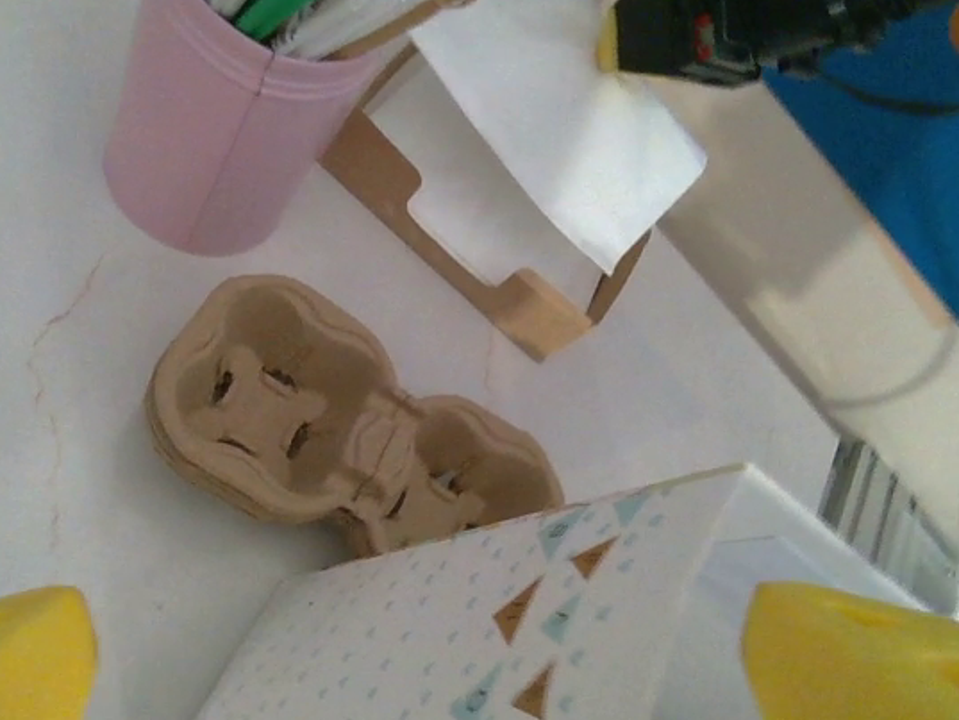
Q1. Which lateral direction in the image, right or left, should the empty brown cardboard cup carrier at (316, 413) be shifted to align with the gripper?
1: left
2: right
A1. 2

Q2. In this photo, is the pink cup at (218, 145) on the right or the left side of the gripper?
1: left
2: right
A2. 1

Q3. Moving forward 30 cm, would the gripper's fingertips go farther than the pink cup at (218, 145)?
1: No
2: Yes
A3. 2

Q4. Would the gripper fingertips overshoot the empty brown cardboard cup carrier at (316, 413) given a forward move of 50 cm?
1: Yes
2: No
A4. 1

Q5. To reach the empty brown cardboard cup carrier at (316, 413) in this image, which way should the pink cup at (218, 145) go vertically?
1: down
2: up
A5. 1

